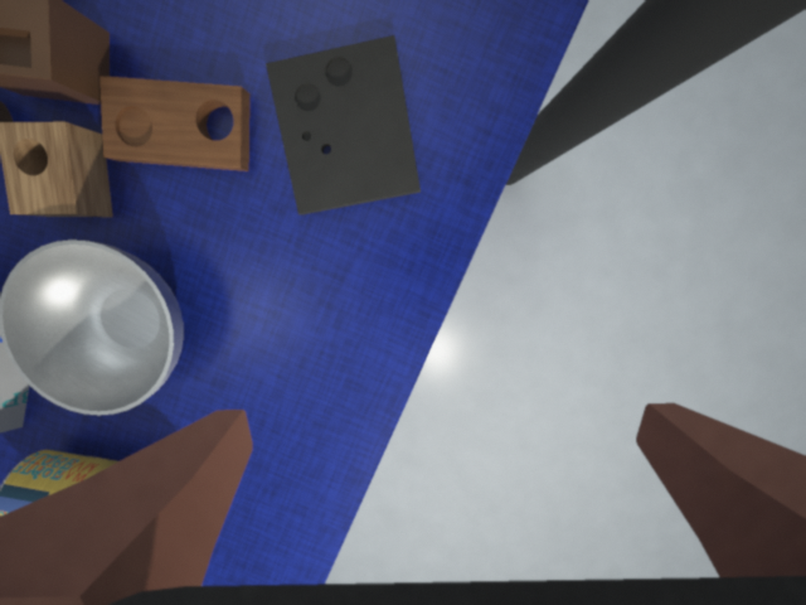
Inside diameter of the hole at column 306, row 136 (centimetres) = 0.7
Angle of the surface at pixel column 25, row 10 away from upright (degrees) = 90
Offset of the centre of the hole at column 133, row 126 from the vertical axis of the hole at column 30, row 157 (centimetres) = 6.8
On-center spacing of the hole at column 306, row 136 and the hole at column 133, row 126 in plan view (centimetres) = 12.6
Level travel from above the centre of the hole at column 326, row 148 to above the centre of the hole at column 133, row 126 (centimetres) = 14.1
